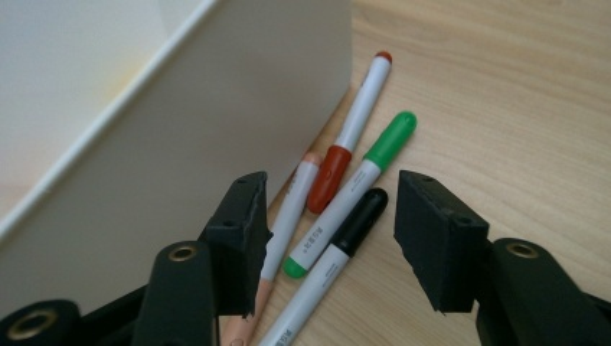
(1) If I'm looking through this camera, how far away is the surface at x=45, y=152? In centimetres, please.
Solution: Approximately 23.4 cm
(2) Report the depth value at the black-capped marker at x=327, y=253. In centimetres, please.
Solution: Approximately 18.8 cm
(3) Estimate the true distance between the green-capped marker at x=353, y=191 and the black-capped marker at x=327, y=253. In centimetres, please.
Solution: Approximately 4.2 cm
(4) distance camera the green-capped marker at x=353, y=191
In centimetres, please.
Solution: Approximately 19.9 cm
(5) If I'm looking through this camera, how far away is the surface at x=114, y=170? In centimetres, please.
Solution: Approximately 9.2 cm
